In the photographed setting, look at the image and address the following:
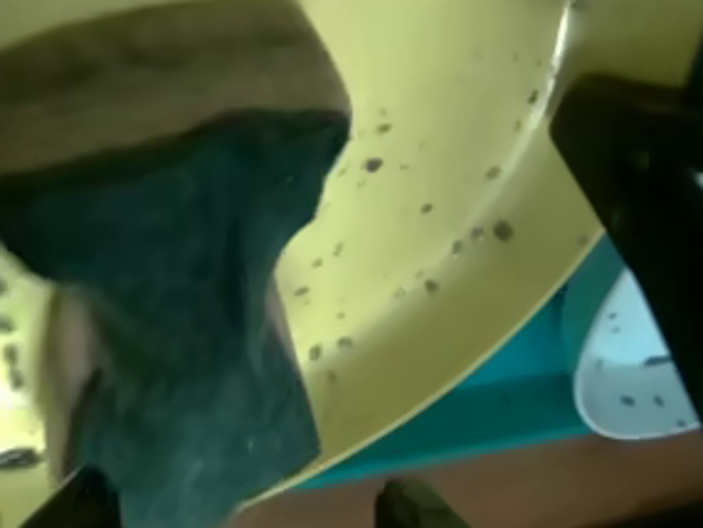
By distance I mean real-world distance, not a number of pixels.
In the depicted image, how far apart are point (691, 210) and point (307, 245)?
68mm

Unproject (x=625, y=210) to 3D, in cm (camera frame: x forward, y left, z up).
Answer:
(14.6, -4.7, 0.9)

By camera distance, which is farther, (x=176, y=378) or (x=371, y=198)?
(x=371, y=198)

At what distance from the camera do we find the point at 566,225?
159 millimetres

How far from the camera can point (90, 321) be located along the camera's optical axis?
0.111m

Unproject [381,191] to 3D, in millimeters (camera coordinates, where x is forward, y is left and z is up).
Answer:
(155, -5, 14)

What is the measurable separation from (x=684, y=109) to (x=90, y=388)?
0.103m

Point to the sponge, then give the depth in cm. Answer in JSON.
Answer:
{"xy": [171, 272], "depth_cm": 9.7}

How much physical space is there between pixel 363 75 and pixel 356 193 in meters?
0.026

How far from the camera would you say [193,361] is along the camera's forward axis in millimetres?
107

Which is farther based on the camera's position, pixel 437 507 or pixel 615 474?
pixel 615 474

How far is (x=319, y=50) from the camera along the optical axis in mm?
110

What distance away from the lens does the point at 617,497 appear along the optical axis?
0.400 meters

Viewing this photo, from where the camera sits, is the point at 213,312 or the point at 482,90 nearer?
the point at 213,312

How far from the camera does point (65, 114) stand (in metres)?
0.091

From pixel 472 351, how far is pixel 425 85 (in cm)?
6.1

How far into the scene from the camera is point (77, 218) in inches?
3.46

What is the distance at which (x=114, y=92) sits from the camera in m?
0.094
